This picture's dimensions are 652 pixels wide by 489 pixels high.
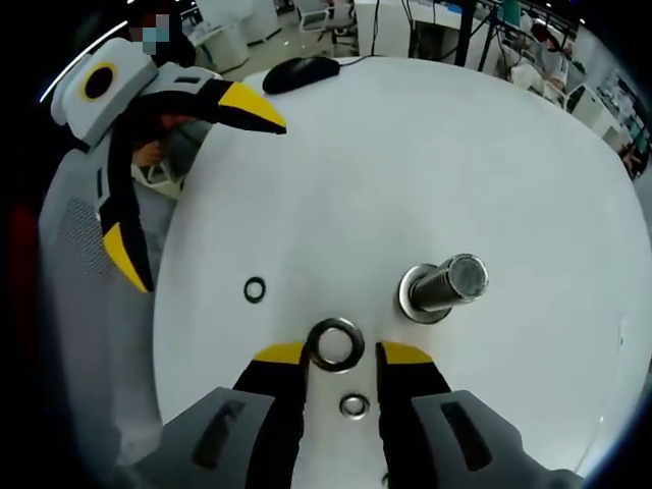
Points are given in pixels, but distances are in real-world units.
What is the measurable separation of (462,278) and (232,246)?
0.518ft

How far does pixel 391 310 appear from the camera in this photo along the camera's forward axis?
131 millimetres

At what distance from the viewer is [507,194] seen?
0.477ft

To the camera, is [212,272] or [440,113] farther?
[440,113]

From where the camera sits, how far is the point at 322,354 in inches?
4.97

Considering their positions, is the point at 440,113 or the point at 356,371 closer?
the point at 356,371

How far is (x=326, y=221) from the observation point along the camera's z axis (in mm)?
156

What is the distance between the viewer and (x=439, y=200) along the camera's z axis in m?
0.15

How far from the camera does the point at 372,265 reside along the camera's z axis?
14.2cm

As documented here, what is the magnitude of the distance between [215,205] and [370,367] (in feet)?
0.61

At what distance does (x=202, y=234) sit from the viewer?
16.9cm

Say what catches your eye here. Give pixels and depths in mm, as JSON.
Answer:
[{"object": "large upright bolt", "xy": [443, 285], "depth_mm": 73}]

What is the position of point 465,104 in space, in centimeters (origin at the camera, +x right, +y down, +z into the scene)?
(16.6, -18.4, 19.0)

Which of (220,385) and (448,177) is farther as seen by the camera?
(448,177)

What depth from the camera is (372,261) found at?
14.3 centimetres

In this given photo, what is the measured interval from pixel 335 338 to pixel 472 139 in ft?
0.74

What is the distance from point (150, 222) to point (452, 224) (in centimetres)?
28.7

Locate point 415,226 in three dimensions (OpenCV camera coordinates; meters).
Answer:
(0.058, -0.016, 0.147)
